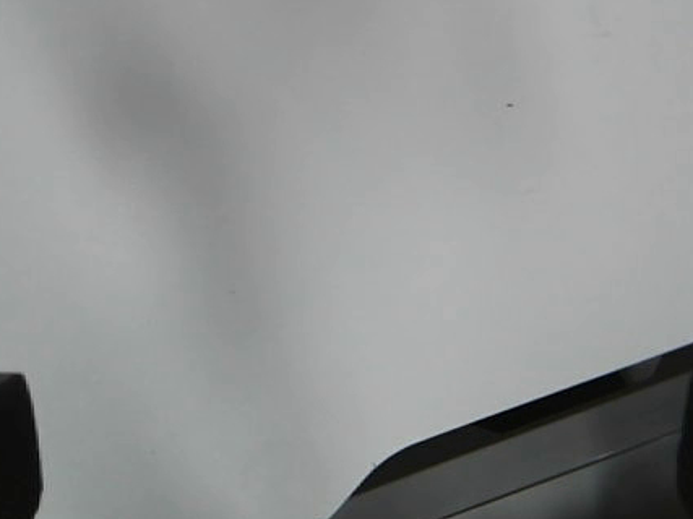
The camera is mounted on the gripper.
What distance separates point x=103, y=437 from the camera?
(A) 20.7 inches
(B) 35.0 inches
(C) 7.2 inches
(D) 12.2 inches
D
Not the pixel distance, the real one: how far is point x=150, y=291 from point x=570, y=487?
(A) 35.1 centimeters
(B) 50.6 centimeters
A
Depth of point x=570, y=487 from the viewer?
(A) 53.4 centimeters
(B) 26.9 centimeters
A
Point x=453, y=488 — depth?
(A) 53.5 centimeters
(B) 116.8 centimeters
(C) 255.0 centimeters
A
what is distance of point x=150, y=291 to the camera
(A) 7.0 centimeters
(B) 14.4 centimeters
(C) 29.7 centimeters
C
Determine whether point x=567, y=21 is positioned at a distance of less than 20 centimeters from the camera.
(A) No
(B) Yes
A
